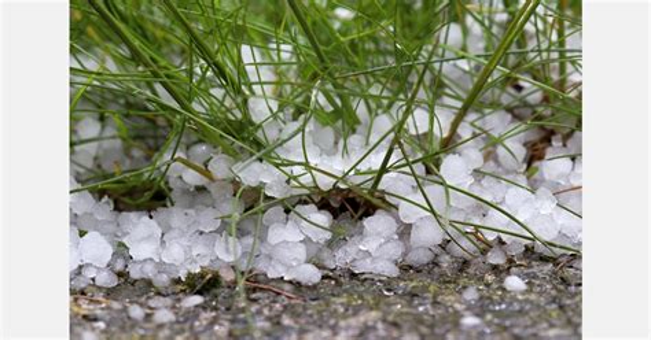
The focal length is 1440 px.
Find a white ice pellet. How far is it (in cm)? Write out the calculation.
Position in the image: (375, 266)
Opposite edges: (352, 265), (398, 270)
Apparent size = sqrt((398 - 352)**2 + (270 - 265)**2) = 46 px
Physical size ~ 1.2 cm
Distance = focal length * physical size / apparent size = 1440 * 1.2 / 46 = 37.6 cm
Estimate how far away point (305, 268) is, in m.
0.361
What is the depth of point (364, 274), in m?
0.366
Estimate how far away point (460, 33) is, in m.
0.459
